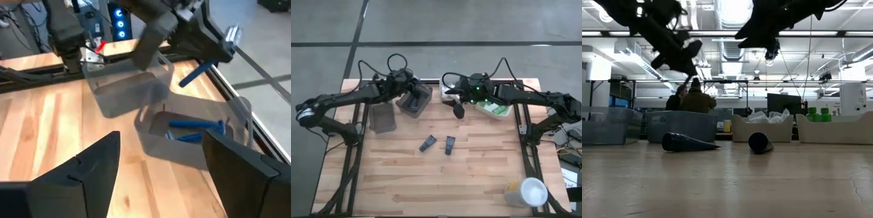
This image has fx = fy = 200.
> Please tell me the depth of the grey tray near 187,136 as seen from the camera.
approximately 0.414 m
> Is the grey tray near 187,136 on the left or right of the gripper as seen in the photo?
right
